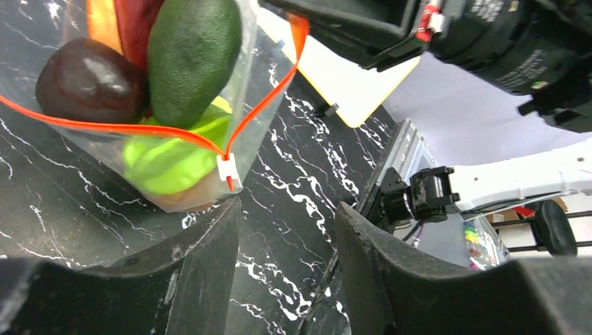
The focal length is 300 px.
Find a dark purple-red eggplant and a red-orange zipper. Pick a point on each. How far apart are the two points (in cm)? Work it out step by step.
Dark purple-red eggplant: at (91, 80), depth ~ 17.1 cm
Red-orange zipper: at (139, 129), depth ~ 17.3 cm
Offset in the image plane ~ 3.9 cm
Depth offset = 17.3 - 17.1 = 0.2 cm
Distance = sqrt(offset in the image plane**2 + depth offset**2) = sqrt(3.9**2 + 0.2**2) = 3.9 cm
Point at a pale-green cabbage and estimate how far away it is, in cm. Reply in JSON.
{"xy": [167, 164], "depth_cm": 20.8}
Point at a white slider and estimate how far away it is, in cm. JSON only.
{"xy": [227, 169], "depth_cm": 17.8}
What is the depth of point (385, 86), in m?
0.58
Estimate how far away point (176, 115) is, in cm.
18.8
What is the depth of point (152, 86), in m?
0.18
